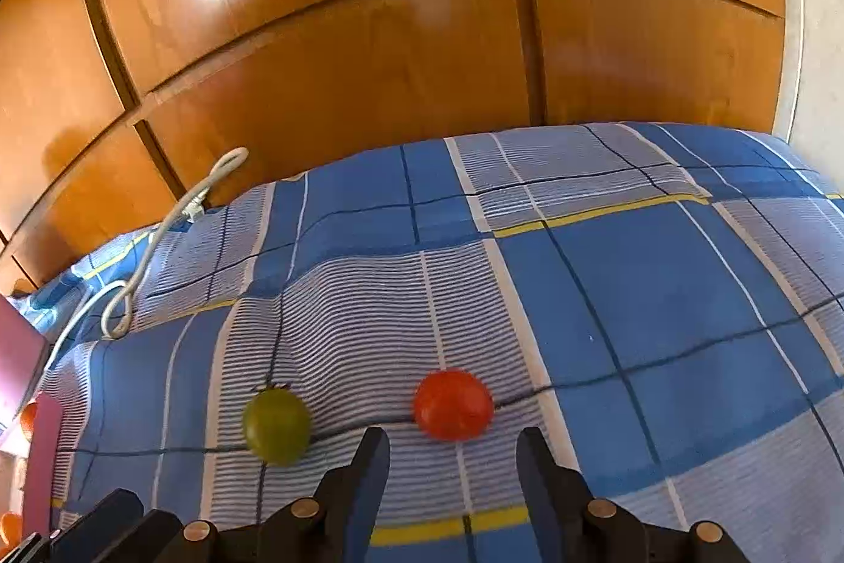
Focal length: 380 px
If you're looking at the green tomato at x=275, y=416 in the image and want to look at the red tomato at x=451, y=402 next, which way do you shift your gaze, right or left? right
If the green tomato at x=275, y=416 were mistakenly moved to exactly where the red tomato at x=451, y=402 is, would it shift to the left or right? right
